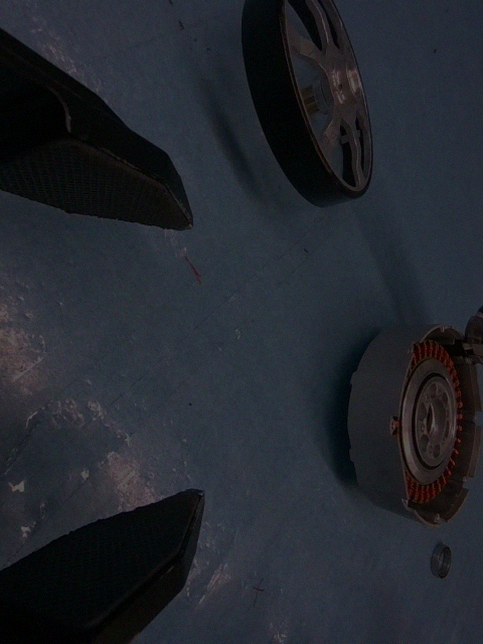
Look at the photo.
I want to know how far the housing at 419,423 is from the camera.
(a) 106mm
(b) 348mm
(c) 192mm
c
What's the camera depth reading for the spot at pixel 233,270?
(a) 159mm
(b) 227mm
a
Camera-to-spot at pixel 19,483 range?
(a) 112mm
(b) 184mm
a
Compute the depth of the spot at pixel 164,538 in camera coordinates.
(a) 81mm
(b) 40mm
a
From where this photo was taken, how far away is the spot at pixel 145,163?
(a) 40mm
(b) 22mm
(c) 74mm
c
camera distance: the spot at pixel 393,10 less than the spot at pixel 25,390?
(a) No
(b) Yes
a
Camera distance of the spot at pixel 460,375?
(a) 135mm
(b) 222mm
b
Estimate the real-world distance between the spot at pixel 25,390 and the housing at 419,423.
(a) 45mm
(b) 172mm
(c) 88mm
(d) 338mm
b
